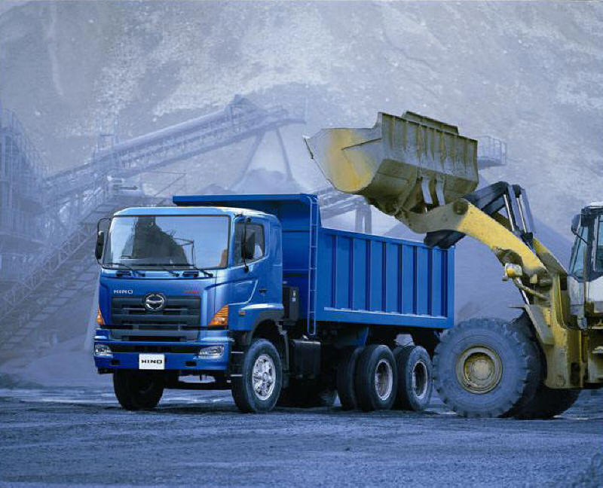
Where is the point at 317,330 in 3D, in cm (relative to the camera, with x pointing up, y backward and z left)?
(-132, -1819, -25)

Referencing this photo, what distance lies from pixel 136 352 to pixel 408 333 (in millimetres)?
6045

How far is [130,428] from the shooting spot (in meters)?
13.5

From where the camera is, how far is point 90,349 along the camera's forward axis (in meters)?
48.9

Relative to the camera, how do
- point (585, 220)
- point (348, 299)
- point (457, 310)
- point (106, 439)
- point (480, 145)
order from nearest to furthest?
point (106, 439) → point (585, 220) → point (348, 299) → point (457, 310) → point (480, 145)

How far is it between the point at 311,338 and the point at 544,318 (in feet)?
12.4

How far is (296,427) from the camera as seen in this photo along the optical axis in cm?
1405

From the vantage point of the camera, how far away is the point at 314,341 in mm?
17906

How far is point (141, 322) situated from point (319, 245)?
2.89 metres

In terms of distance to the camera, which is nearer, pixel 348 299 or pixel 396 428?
pixel 396 428

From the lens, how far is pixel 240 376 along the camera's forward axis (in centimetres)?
1603

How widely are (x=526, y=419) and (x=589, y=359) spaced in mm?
1943

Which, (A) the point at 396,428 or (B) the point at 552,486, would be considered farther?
(A) the point at 396,428

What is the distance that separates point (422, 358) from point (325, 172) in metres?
4.66

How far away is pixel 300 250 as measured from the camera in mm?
17469

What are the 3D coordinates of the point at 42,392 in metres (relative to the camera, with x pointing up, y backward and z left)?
(-3.34, -26.86, 5.80)

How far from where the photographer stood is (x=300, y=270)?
17.4 metres

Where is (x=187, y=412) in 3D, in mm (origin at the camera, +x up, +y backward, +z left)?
(-2424, -17250, 1643)

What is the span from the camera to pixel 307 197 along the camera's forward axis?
56.9 feet

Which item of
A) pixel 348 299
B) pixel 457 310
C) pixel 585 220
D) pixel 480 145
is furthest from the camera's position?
pixel 480 145

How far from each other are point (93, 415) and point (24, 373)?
25.7m

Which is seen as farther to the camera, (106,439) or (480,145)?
(480,145)

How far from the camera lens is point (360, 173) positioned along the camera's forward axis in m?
16.5
